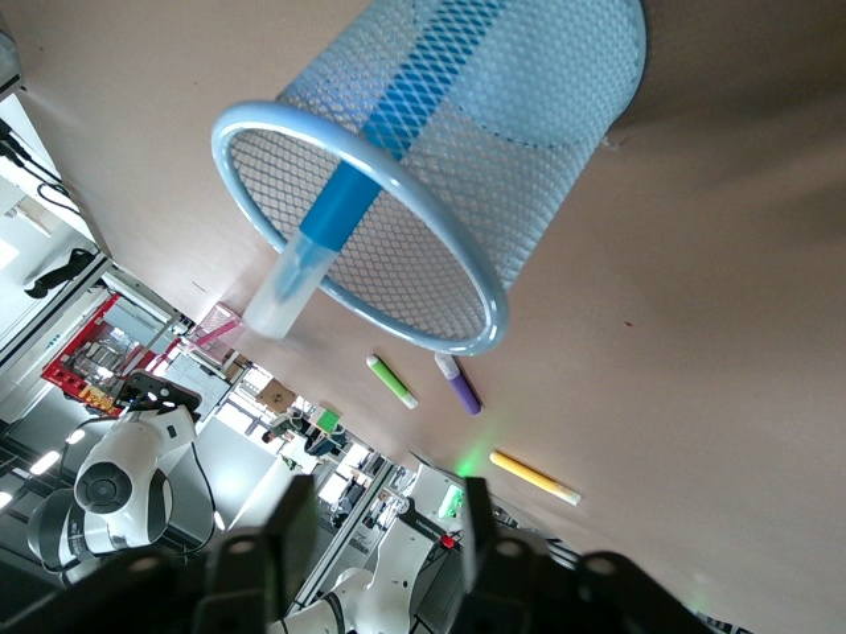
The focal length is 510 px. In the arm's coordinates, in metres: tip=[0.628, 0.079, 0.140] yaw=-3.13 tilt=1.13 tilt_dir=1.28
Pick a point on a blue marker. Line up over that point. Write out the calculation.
Blue marker: pixel (339, 209)
Spot straight below the gripper: (580, 194)
Gap right in the picture ≈ -0.043 m
Gap up in the picture ≈ 0.069 m (as if seen from straight overhead; perspective puts the point's pixel below the landing spot)
Picture right, in the arm's axes = (cos(yaw), sin(yaw)) = (cos(-3.13), sin(-3.13)) = (-1.000, -0.012)
Picture up, in the arm's axes = (-sin(yaw), cos(yaw)) = (0.012, -1.000)
Move = gap right · picture right + gap up · picture up = -0.043 · (-1.000, -0.012) + 0.069 · (0.012, -1.000) = (0.044, -0.068) m
Target = tip + move = (0.628, 0.079) + (0.044, -0.068) = (0.672, 0.011) m
Length of the move = √(0.044² + (-0.068)²) = 0.081 m
Lined up before the move (within 0.02 m)? 0.081 ≥ 0.02, so no
